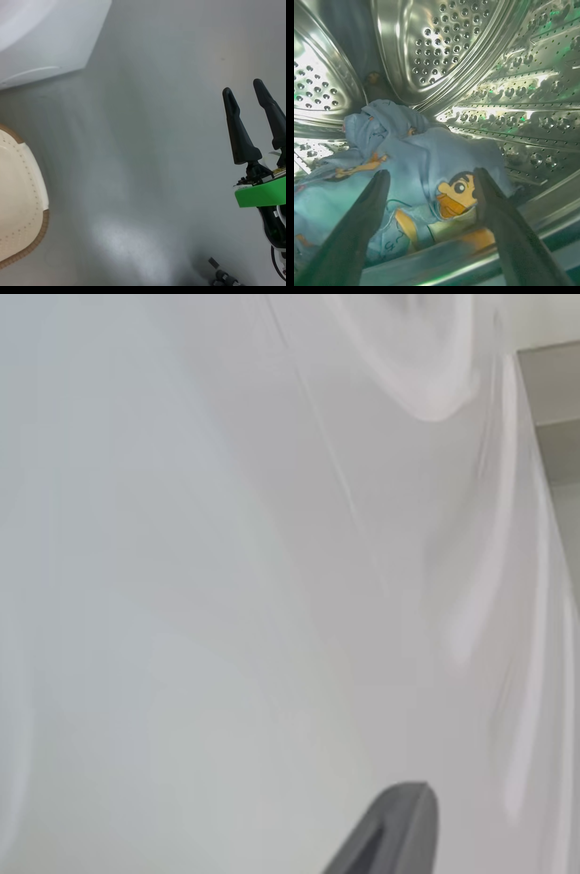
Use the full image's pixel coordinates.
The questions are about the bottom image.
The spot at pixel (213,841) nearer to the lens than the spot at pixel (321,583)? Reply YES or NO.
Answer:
NO
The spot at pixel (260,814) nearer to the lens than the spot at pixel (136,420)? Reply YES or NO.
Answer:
NO
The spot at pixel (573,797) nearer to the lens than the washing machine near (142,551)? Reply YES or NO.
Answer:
NO
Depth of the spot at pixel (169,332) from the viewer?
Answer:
0.232m
